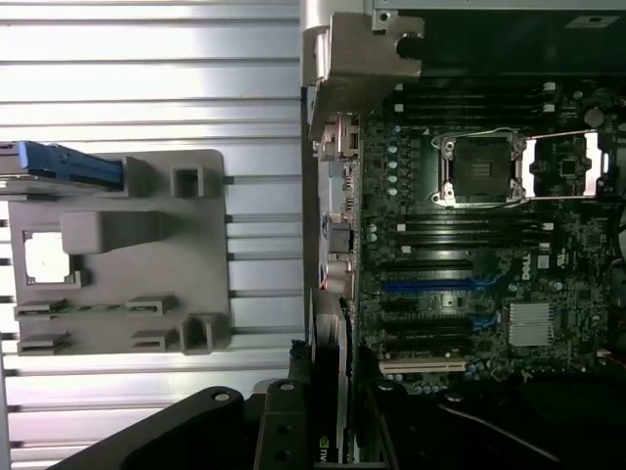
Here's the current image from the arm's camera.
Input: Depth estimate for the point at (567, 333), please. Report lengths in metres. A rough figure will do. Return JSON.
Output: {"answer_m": 0.40}
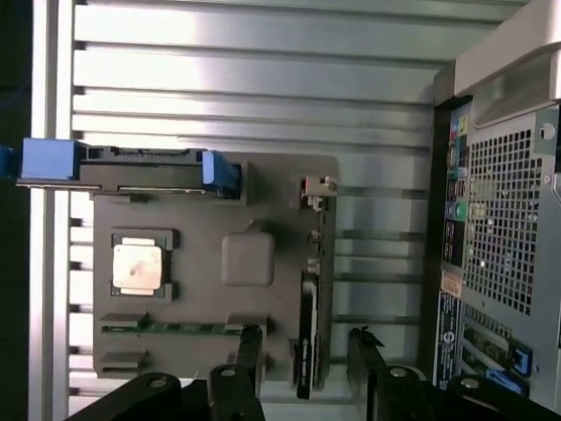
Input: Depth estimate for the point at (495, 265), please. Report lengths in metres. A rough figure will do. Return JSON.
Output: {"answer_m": 0.26}
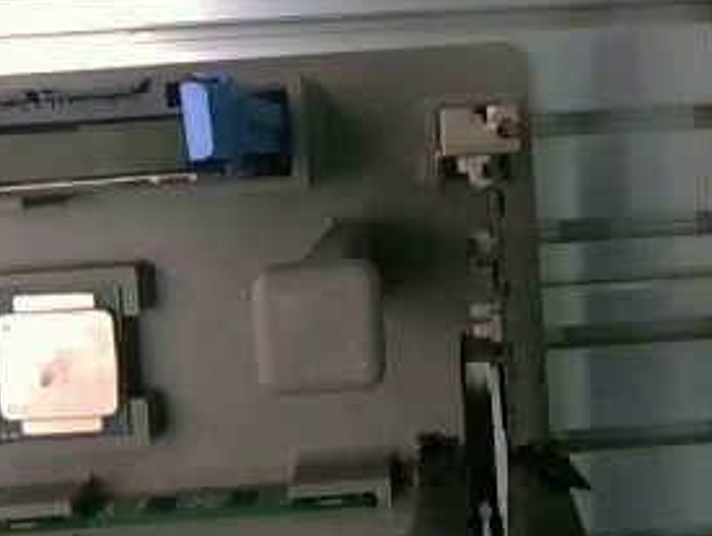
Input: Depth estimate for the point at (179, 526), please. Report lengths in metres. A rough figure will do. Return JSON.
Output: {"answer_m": 0.36}
